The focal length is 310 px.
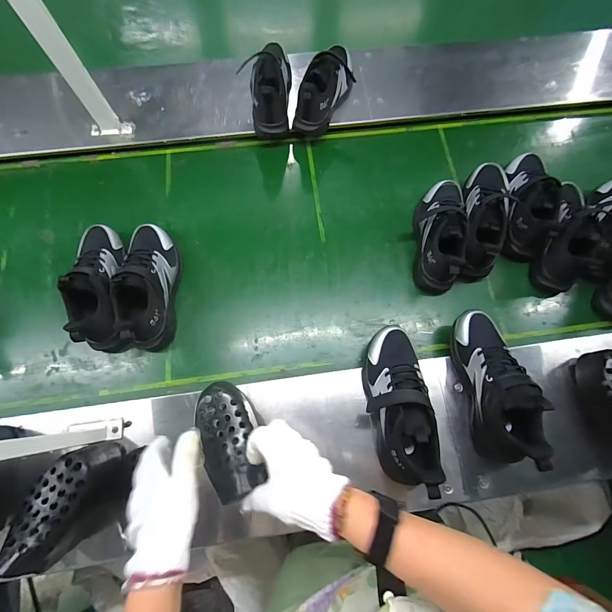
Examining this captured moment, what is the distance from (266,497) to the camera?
1.129ft

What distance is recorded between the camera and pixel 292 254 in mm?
651

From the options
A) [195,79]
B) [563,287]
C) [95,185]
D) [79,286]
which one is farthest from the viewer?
[195,79]

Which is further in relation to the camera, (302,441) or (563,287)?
(563,287)

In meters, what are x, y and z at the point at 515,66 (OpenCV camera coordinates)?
(0.527, -0.603, 0.775)

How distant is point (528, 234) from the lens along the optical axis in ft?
2.035

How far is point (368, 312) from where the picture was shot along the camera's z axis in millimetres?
623

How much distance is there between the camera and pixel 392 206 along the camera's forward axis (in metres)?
0.699

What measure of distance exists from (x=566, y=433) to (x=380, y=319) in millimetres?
370

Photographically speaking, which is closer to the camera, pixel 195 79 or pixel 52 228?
pixel 52 228

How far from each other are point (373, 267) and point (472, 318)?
21.2cm

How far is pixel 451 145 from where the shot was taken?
29.58 inches

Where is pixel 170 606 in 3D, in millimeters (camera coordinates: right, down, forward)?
(-128, 282, 289)

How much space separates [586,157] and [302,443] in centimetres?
103.8

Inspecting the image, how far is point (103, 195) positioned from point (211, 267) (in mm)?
311

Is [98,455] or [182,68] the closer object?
[98,455]

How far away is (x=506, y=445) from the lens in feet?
1.510

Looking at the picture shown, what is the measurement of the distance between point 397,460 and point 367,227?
0.462 metres

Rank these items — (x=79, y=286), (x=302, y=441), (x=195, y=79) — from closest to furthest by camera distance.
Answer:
(x=302, y=441), (x=79, y=286), (x=195, y=79)

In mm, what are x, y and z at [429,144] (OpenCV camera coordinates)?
(306, -402, 764)

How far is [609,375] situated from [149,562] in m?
0.689

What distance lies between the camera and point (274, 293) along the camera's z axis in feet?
2.064

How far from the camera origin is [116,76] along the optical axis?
29.33 inches
